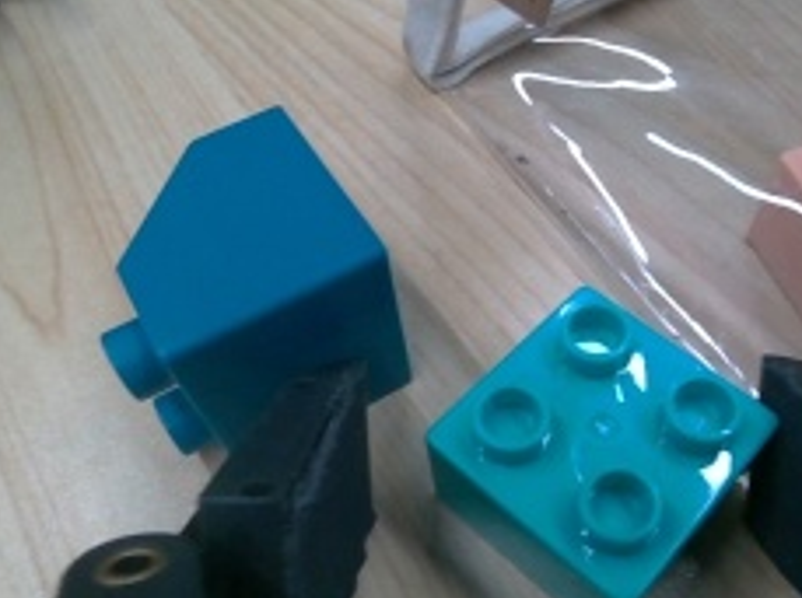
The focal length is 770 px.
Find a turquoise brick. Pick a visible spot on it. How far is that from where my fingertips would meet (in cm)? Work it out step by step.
Where the fingertips would meet: pixel (556, 405), depth ≈ 11.2 cm
Turquoise brick: pixel (600, 456), depth ≈ 9.1 cm
Forward = object depth − fingertip depth = 9.1 − 11.2 = -2.1 cm
Right of the fingertips ≈ 0.4 cm
Down from the fingertips ≈ 0.5 cm
Distance = √(forward² + right² + down²) = √((-2.1)² + 0.4² + 0.5²) = 2.2 cm
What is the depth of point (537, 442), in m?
0.088
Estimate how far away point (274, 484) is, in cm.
6.3
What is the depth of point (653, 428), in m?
0.092
